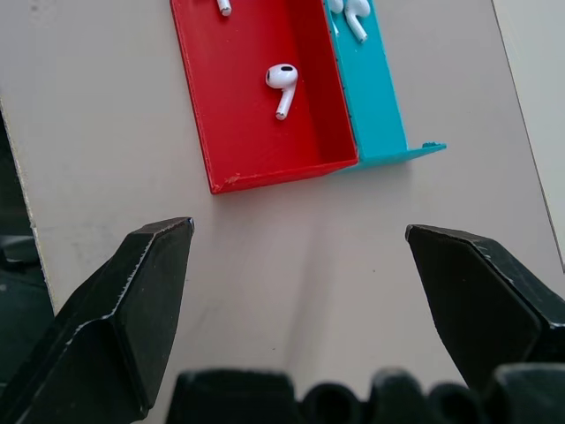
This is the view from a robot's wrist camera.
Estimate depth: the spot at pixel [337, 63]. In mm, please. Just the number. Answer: 188
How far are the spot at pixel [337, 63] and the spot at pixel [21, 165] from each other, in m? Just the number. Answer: 0.157
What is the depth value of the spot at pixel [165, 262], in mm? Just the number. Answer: 78
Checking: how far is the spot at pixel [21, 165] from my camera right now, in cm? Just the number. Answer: 14.1
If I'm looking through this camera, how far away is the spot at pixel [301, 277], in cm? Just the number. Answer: 19.0
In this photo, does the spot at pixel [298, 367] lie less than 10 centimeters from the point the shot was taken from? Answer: Nope
